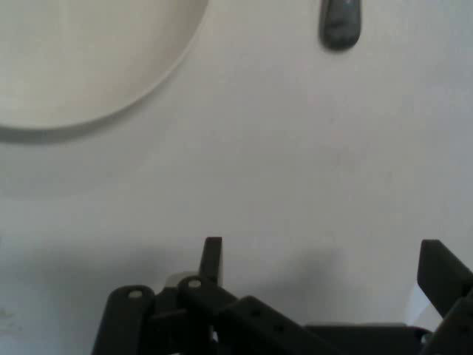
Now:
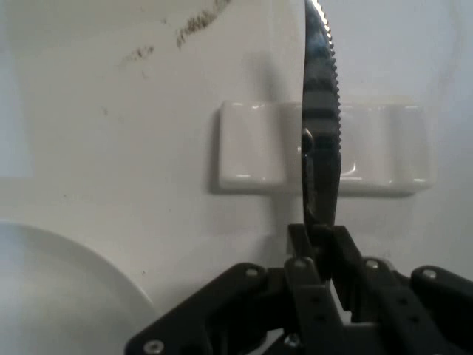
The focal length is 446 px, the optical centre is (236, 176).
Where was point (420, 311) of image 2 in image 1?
on the gripper
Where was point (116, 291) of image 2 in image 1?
out of view
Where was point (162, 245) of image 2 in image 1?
out of view
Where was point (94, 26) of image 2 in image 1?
out of view
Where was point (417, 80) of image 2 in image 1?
out of view
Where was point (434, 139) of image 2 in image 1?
out of view
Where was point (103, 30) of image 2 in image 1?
out of view
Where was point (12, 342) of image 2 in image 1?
out of view
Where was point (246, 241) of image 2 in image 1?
out of view
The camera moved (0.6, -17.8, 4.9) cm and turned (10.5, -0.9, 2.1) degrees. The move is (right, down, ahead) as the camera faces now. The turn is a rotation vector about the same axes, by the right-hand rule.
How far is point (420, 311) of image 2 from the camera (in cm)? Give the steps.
Match in image 1: it moves with the camera, so can't triangulate
Depth by eye ≈ 10.6 cm
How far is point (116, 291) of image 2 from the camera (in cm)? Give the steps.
Match in image 1: out of view, so can't triangulate
Depth by eye ≈ 20.6 cm
